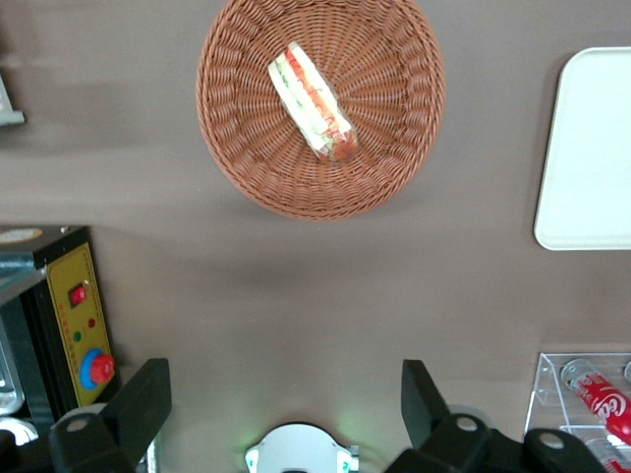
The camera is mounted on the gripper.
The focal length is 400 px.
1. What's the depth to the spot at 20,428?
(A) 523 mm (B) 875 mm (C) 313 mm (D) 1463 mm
A
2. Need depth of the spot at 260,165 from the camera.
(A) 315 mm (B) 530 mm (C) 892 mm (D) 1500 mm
B
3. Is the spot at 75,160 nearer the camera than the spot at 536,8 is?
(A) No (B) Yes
A
